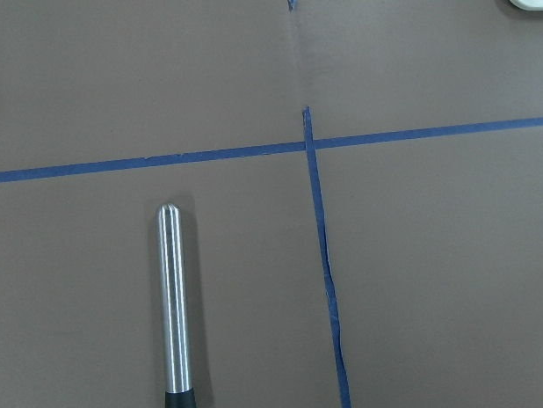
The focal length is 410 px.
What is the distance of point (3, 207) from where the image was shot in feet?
1.251

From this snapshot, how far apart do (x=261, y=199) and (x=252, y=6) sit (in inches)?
8.04

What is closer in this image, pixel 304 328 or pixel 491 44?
pixel 304 328

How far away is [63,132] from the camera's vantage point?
0.395 m

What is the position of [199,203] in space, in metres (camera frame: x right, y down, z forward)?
(-0.072, 0.000, 0.408)

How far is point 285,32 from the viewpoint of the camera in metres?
0.436

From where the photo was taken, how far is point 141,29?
1.357 feet

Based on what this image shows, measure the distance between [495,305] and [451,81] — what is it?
254 millimetres

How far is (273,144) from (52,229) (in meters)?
0.229

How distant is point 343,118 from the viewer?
1.437 ft

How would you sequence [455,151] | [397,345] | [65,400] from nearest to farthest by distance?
[65,400]
[397,345]
[455,151]

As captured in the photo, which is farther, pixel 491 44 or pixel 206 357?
pixel 491 44

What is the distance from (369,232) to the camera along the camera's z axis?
0.432 meters

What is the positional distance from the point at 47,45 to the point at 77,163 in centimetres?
12.0

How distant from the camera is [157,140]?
0.407 m

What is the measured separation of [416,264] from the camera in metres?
0.436

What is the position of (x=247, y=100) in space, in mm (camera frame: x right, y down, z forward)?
(-25, -107, 424)

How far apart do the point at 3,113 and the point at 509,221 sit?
21.11 inches

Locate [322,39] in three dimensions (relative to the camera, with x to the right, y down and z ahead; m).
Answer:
(0.054, -0.178, 0.441)

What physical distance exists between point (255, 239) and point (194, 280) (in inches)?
2.84

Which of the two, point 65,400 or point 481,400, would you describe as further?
point 481,400

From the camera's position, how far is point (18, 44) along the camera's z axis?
395 mm

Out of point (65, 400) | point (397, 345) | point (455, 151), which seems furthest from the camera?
point (455, 151)
